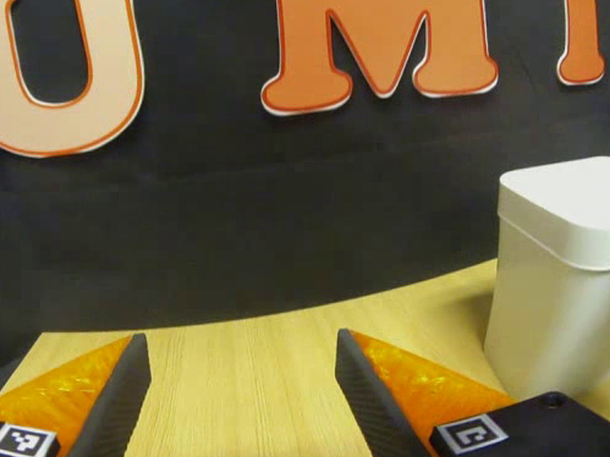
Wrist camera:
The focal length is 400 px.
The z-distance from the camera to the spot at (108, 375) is 10.6 centimeters.
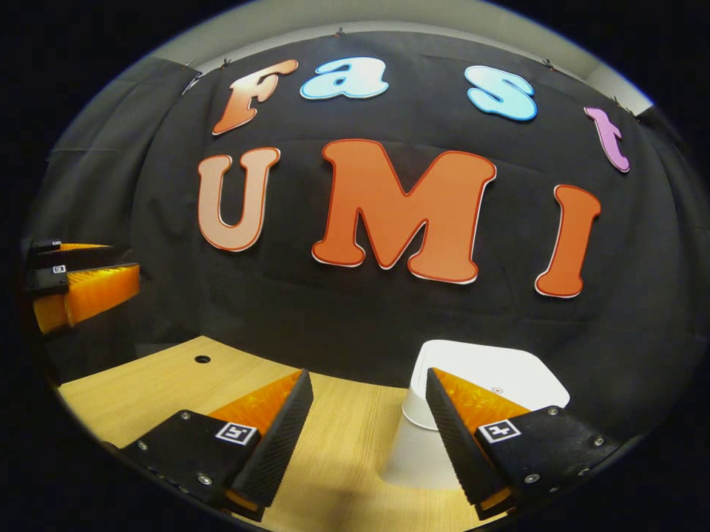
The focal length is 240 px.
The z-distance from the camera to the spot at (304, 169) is 46.2 centimeters.
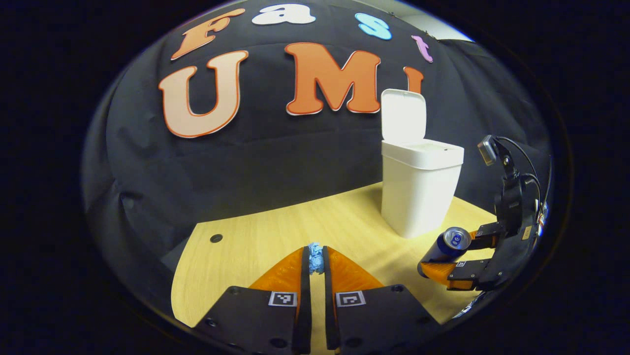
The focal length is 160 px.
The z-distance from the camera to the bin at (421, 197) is 29.8 centimeters.
